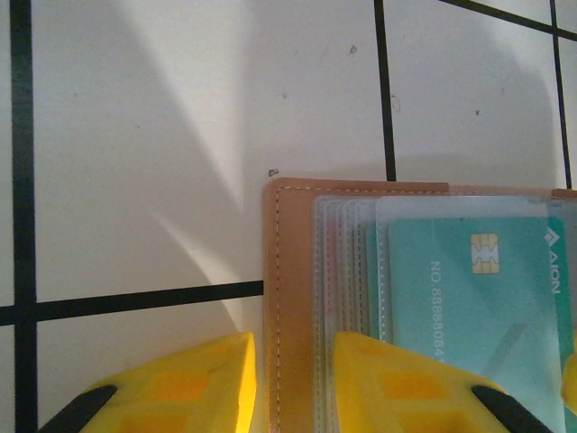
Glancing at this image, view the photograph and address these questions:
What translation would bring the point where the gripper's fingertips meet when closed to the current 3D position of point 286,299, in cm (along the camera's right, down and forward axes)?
(-0.2, -1.2, 0.3)

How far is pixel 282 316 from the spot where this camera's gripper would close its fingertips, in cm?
0.9

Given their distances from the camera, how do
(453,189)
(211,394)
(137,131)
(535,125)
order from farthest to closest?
(535,125) → (453,189) → (137,131) → (211,394)

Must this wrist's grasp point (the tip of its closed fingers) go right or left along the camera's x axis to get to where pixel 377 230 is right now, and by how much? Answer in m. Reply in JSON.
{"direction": "right", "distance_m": 0.024}

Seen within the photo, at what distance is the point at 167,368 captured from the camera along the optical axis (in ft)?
0.232

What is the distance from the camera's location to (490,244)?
10.1 centimetres

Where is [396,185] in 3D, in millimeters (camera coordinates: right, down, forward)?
(36, -11, 116)

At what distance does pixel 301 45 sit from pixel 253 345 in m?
0.087

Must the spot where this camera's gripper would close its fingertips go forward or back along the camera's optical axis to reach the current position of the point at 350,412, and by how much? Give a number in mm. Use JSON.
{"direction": "back", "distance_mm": 22}

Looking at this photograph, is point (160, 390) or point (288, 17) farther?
point (288, 17)

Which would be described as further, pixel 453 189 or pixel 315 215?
pixel 453 189

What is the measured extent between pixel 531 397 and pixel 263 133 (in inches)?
4.24

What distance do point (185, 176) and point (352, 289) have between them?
0.055 meters

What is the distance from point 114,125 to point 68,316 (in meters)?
0.045

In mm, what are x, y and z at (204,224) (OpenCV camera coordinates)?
(-21, 1, 91)

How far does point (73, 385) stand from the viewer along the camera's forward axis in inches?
3.04

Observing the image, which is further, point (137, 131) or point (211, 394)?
point (137, 131)

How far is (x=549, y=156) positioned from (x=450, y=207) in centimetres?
8.6

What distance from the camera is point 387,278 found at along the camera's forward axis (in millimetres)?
99

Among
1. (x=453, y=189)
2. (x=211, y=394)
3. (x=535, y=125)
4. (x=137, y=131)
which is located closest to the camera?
(x=211, y=394)

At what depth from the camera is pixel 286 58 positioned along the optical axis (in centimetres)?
10.4

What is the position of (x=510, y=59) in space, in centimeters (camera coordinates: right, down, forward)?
(9.3, -6.6, 14.6)

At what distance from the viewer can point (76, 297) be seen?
7.9cm

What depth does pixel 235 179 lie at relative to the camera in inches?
3.76

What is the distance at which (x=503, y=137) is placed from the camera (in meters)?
0.141

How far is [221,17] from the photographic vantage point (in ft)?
0.317

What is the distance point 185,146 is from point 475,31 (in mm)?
124
